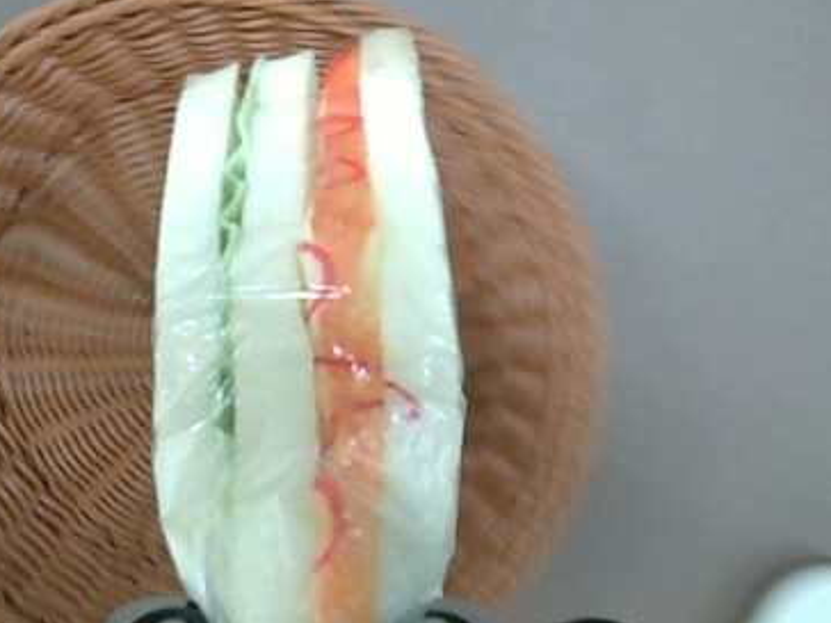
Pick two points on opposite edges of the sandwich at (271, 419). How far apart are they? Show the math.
True span ≈ 4.4 cm
Edge pixels: (154, 419), (462, 419)
Apparent span = 462 - 154 = 308 px
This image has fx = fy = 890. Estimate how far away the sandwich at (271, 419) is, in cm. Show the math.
Distance = focal length · true span / apparent span = 890 · 4.4 / 308 = 12.7 cm
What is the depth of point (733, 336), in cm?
38.5
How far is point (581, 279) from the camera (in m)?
0.324
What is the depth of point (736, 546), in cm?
39.6
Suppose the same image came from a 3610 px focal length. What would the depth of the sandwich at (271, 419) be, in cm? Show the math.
Distance = focal length · true span / apparent span = 3610 · 4.4 / 308 = 51.6 cm
